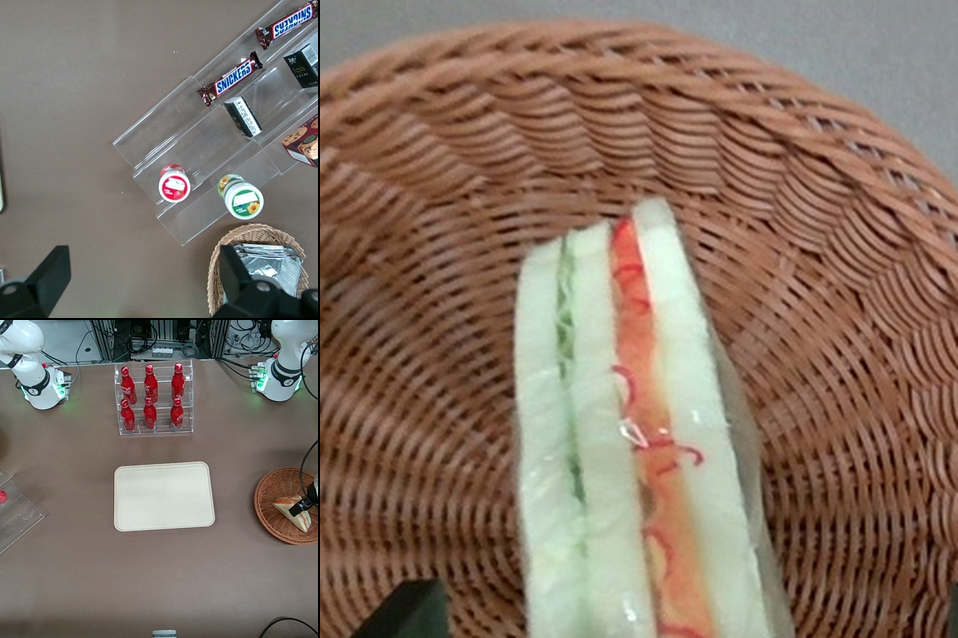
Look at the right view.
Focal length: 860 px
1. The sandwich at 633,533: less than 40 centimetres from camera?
Yep
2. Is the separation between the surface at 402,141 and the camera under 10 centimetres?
Nope
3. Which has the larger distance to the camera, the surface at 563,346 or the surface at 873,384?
The surface at 873,384
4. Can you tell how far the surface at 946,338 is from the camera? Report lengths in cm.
Approx. 23.8 centimetres
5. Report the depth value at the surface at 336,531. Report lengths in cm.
Approx. 29.0 centimetres
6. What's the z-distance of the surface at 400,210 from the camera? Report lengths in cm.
Approx. 27.3 centimetres
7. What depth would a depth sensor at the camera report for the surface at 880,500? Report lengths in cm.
Approx. 26.9 centimetres
